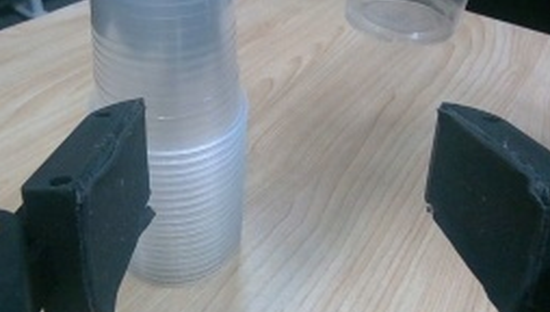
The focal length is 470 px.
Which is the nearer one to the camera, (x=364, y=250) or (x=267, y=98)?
(x=364, y=250)

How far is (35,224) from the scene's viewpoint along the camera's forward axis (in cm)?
6.7

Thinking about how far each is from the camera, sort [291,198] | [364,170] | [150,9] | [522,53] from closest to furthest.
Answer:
1. [150,9]
2. [291,198]
3. [364,170]
4. [522,53]

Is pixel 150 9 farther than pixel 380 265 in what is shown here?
No

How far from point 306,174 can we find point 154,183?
14.1 centimetres

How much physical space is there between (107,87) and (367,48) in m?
0.330

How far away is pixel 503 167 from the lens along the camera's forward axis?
0.266 feet

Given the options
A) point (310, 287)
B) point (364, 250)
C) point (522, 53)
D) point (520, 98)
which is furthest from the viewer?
point (522, 53)

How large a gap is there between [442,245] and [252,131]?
0.149m

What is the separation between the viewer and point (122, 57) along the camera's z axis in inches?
6.62

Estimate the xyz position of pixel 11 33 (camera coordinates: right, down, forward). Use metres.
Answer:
(-0.255, -0.118, 0.431)

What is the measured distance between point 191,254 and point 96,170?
0.164m

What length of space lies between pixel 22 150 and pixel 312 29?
0.985 ft

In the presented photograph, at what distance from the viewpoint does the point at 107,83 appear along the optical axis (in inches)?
7.01

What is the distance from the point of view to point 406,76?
1.389 ft

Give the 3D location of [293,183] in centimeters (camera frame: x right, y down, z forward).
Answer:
(1.1, 1.7, 30.8)

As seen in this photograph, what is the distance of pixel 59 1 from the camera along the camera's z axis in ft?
5.948

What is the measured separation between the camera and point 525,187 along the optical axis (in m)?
0.076

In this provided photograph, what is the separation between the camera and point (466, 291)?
258mm

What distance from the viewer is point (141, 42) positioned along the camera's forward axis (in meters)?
0.163

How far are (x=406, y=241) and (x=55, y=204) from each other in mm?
243

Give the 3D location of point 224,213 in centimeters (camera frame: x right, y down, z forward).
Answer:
(-2.5, 2.7, 22.7)
